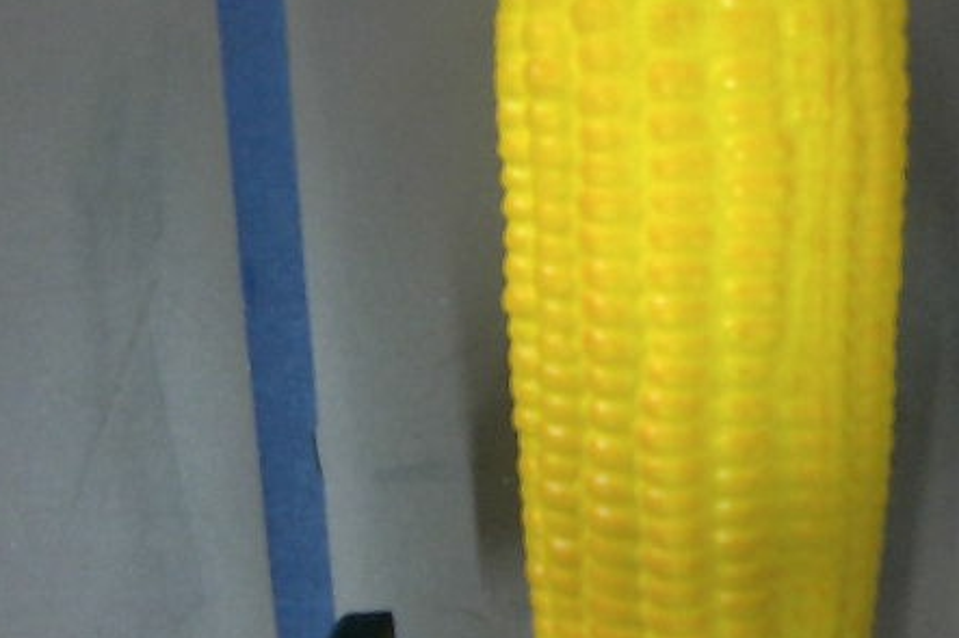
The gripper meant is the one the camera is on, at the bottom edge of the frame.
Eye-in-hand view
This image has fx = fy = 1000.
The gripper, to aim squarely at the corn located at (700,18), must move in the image up.
